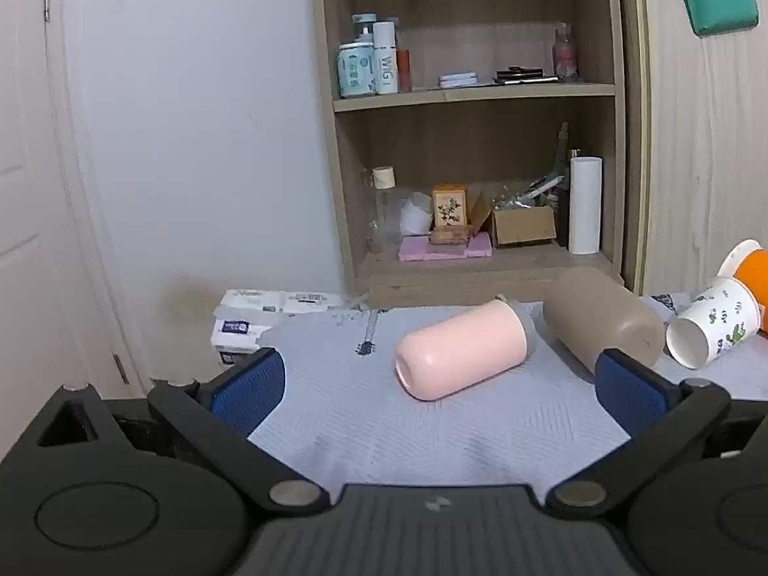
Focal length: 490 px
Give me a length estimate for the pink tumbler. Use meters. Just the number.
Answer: 0.124
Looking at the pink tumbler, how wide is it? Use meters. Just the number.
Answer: 0.060
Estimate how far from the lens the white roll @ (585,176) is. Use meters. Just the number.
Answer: 0.858
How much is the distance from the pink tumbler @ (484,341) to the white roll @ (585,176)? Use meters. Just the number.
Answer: 0.549
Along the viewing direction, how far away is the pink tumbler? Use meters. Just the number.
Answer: 0.404
